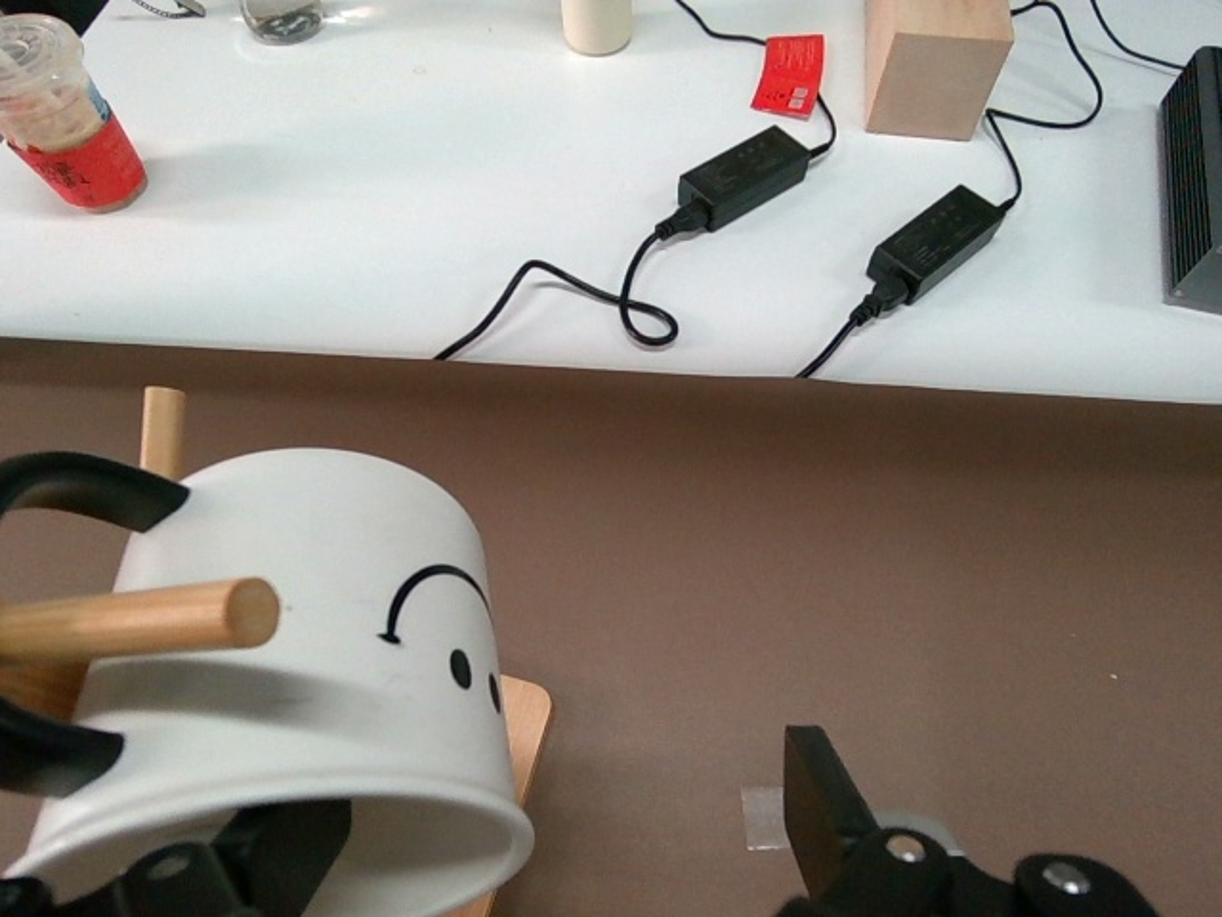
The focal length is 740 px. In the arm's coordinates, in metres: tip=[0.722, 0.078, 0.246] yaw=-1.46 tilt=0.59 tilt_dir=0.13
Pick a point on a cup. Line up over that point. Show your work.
Cup: pixel (323, 652)
Where the gripper would land: (608, 815)
Error right in the picture ≈ -0.043 m
Error up in the picture ≈ 0.012 m
Picture right, in the arm's axes = (cos(yaw), sin(yaw)) = (cos(-1.46), sin(-1.46)) = (0.111, -0.994)
Picture up, in the arm's axes = (-sin(yaw), cos(yaw)) = (0.994, 0.111)
Move = error right · picture right + error up · picture up = -0.043 · (0.111, -0.994) + 0.012 · (0.994, 0.111) = (0.007, 0.044) m
Target = tip + move = (0.722, 0.078) + (0.007, 0.044) = (0.729, 0.122) m
Distance to move = √(0.007² + 0.044²) = 0.045 m
Lined up to begin with (within 0.02 m)? 0.045 ≥ 0.02, so no
